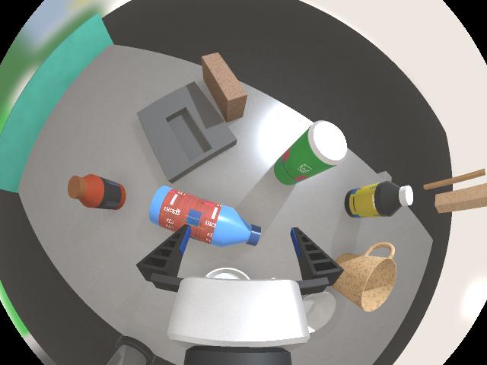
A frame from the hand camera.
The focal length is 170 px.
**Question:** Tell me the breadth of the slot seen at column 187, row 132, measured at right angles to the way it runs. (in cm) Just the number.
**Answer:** 4.2

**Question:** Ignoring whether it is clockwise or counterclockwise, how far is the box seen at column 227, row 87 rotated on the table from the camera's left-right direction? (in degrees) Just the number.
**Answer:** 64

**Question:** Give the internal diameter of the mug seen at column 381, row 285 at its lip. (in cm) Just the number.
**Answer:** 9.1

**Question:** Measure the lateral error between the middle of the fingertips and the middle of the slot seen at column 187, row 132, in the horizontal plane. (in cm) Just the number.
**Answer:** 16.4

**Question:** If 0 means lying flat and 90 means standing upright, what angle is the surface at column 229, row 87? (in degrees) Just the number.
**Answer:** 0

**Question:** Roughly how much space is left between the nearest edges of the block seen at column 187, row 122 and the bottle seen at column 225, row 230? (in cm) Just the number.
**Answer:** 1.0

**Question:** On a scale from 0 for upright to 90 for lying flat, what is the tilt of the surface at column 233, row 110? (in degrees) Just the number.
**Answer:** 0

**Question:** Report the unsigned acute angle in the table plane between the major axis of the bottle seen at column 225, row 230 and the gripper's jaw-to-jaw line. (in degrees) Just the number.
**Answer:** 15

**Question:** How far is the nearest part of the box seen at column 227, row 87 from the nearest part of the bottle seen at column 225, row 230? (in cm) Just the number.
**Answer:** 14.3

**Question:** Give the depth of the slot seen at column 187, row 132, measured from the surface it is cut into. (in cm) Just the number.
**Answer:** 1.4

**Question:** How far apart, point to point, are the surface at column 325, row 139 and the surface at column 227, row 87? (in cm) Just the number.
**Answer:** 16.9

